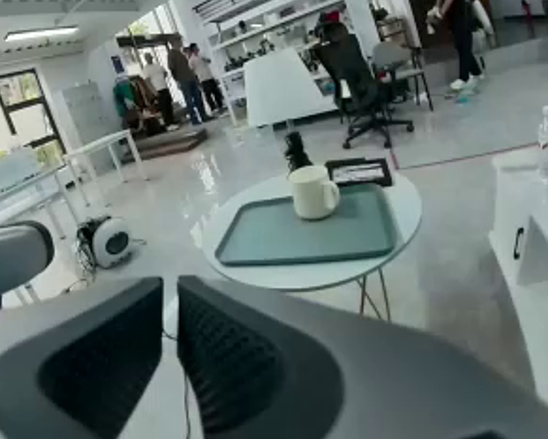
(1) In this picture, how far from the camera is the tray at (300, 236), in centimetres? Return JSON.
Solution: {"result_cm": 61.2}
(2) Where along the depth axis is the mug at (313, 195), counting from the camera, in centimetres? Return JSON.
Solution: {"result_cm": 61.4}
(3) Give me the depth of the point at (360, 170). Use centimetres. Return JSON.
Solution: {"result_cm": 74.9}
(4) Verify: the point at (51, 170) has smaller depth from the camera than the point at (63, 117). Return JSON.
Solution: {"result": true}
